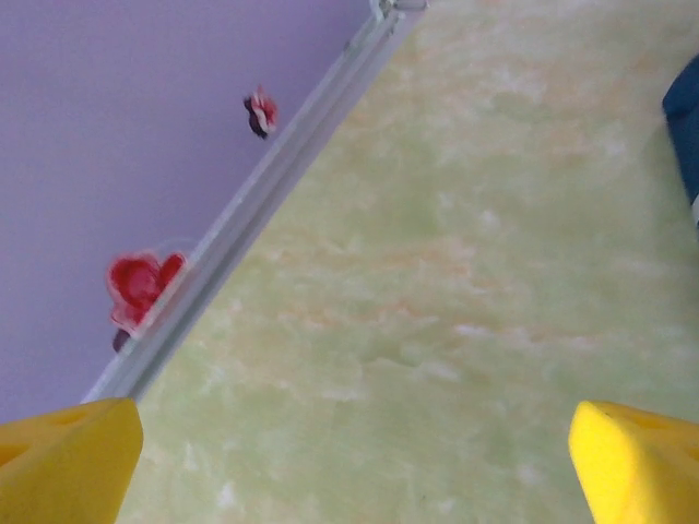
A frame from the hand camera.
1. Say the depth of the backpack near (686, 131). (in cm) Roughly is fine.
Roughly 23 centimeters.
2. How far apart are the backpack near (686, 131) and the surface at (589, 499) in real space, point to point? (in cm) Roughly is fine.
Roughly 23 centimeters in a straight line.
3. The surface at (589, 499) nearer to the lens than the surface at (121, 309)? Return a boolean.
true
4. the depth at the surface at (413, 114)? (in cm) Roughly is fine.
The surface at (413, 114) sits about 31 centimeters away.
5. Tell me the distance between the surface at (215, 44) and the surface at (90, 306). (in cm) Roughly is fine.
roughly 20 centimeters
